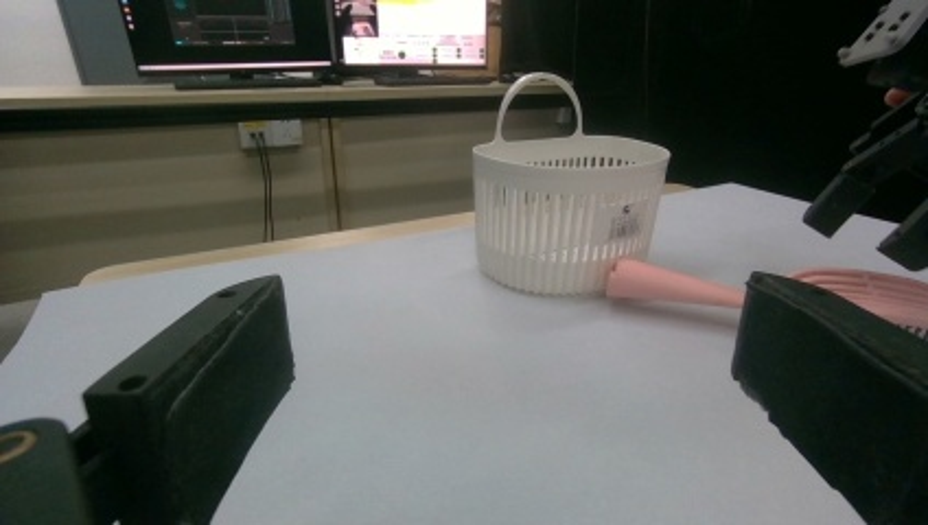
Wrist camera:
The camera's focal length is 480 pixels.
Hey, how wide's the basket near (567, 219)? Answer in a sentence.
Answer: Side to side, the width of the basket near (567, 219) is about 142 millimetres.
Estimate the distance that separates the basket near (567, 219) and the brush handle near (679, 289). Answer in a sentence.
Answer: The 3D distance between the basket near (567, 219) and the brush handle near (679, 289) comes to 89 millimetres.
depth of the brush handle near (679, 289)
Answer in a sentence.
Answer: Measured from the camera, the brush handle near (679, 289) is 321 millimetres away.
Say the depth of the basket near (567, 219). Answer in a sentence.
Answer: The distance between the camera and the basket near (567, 219) comes out to 332 millimetres.
